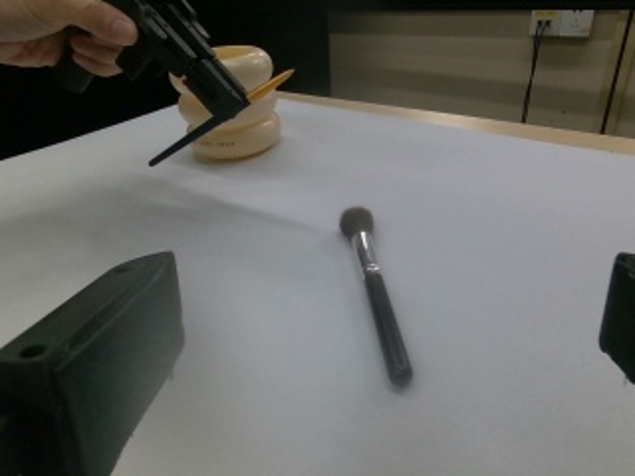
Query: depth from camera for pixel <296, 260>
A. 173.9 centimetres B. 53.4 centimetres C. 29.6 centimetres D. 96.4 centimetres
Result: C
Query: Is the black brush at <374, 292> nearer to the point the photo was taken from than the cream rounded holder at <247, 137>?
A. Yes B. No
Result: A
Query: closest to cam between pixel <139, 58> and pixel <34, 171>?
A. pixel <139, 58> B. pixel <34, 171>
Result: A
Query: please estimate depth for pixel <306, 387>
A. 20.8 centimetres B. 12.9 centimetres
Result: A
